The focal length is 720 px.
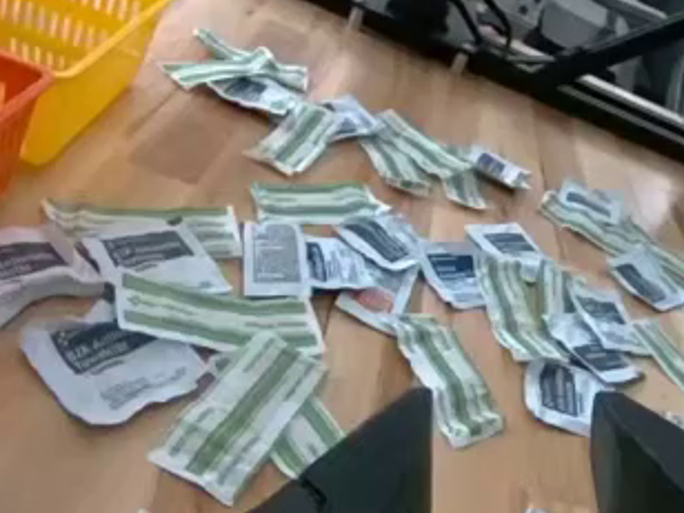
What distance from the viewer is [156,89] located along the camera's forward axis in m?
0.488

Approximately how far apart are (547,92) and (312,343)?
0.517 metres

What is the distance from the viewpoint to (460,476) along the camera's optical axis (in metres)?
0.297

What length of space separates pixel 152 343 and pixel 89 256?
5.7 cm

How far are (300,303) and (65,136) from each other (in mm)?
150

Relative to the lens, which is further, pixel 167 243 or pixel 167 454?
pixel 167 243

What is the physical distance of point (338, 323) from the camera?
35.6cm

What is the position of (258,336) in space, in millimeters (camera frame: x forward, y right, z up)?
(327, -36, -36)

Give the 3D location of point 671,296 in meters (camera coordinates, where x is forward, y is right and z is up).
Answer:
(0.489, 0.237, -0.028)

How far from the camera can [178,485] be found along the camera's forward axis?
10.16 inches

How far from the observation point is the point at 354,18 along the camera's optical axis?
2.396 ft

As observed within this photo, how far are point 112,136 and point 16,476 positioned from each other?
0.228 metres

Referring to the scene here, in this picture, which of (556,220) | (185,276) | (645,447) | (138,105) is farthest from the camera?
(556,220)

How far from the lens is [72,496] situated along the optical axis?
24.5 cm

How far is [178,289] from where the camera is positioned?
1.097ft

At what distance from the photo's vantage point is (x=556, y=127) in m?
0.703

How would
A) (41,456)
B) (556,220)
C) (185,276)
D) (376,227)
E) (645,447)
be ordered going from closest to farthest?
(645,447), (41,456), (185,276), (376,227), (556,220)

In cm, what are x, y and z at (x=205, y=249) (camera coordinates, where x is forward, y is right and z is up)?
(36.5, -6.5, 0.2)

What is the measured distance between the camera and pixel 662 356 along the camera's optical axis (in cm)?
42.1

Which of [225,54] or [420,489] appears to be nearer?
[420,489]

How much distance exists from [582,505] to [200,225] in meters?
0.230

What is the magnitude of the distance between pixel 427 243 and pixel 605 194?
23.6 centimetres

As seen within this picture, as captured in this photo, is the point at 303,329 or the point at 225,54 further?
the point at 225,54
